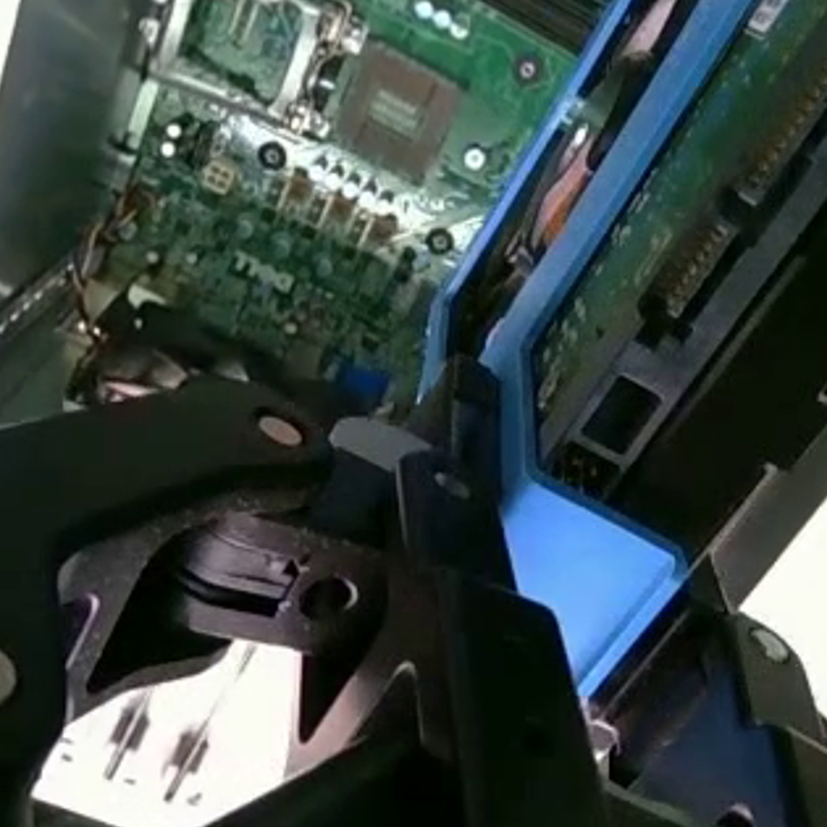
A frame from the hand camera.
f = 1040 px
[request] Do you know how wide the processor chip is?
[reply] around 4.0 cm
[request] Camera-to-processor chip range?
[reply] around 40.6 cm
